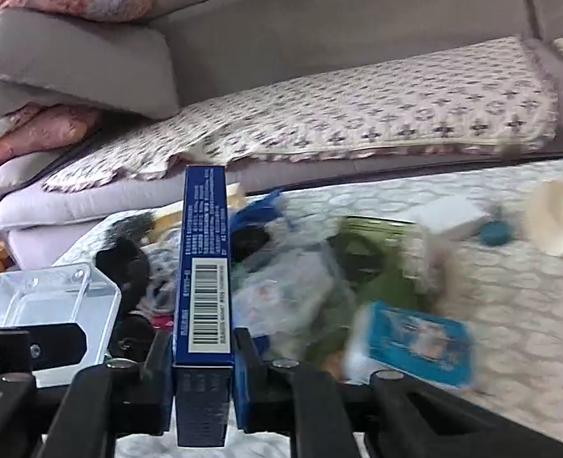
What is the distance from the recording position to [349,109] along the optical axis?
95.4cm

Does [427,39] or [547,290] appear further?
[427,39]

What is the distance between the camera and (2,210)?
3.958 feet

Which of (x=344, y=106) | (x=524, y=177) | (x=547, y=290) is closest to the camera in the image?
(x=547, y=290)

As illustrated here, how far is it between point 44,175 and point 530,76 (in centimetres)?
123.9

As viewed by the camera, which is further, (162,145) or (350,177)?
(162,145)

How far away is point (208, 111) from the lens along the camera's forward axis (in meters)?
1.304

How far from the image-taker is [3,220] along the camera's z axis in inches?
47.69

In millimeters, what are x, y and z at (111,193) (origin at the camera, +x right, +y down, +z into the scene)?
(-387, -82, 1039)

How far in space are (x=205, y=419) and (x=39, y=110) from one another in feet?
4.414

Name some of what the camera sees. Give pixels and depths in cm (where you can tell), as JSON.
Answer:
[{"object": "small light-blue packet", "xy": [411, 341]}, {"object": "white cup", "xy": [557, 214], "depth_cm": 33.7}, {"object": "blue medicine box", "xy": [204, 284]}]

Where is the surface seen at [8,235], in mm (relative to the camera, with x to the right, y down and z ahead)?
(-809, 17, 1253)

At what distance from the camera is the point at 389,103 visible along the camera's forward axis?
921mm

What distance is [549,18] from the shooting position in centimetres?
114.4

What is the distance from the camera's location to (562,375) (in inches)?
10.10

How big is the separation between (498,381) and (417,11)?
1273mm

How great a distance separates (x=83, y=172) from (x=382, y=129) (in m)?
0.714

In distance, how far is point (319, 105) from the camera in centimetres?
105.7
